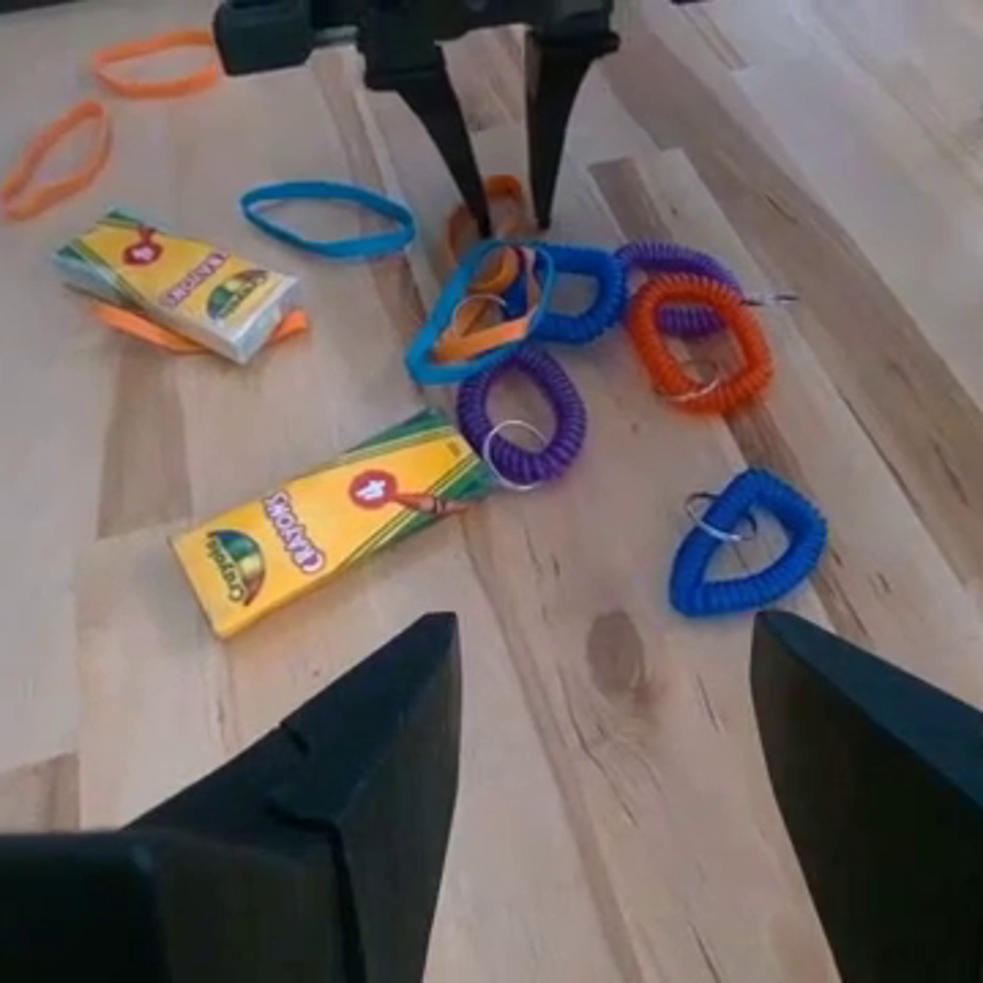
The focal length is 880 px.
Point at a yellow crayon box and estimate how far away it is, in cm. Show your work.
Pixel: (263, 555)
Edges: (194, 590), (472, 449)
Size in pixels = sqrt((472 - 194)^2 + (590 - 449)^2) = 312 px
Actual size: about 9.6 cm
Depth = focal length * actual size / size in pixels = 880 * 9.6 / 312 = 27.1 cm
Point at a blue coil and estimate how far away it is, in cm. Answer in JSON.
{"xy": [700, 599], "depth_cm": 26.4}
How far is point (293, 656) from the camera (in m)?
0.263
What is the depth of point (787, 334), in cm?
33.3
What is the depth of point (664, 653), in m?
0.262
